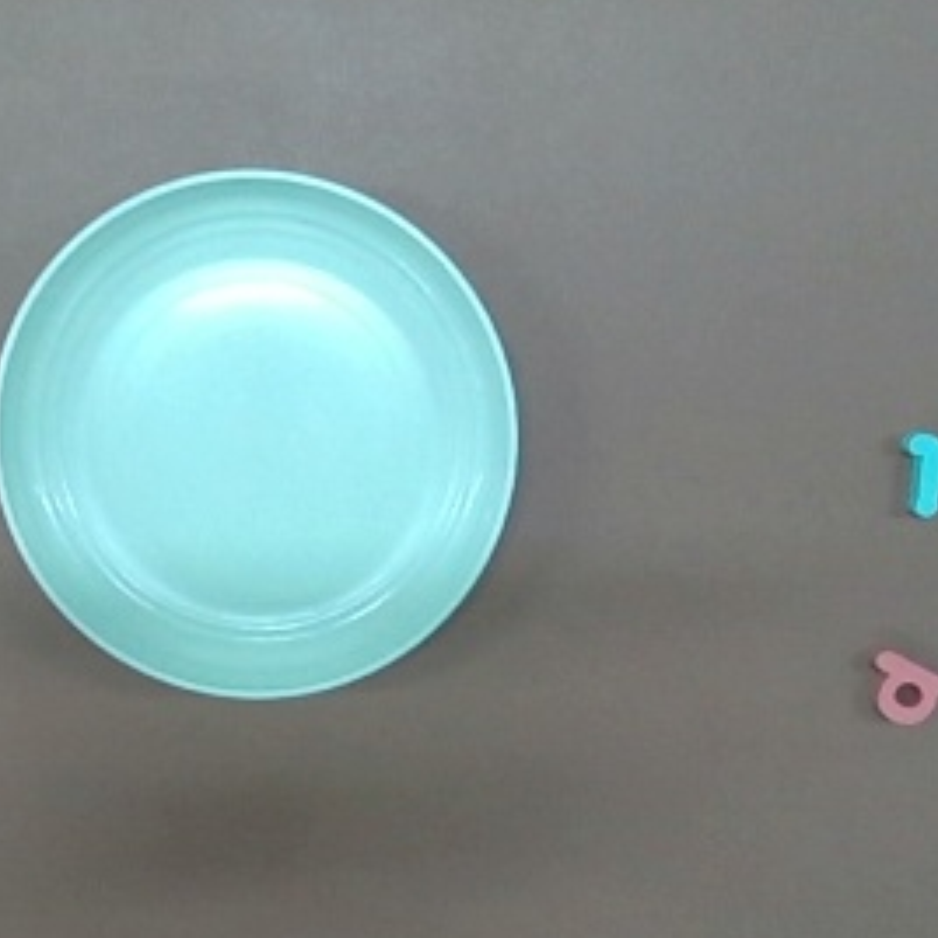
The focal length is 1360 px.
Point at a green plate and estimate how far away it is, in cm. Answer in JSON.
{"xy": [250, 407], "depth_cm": 52.6}
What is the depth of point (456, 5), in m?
0.495
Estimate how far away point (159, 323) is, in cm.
51.8
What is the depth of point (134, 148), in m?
0.507
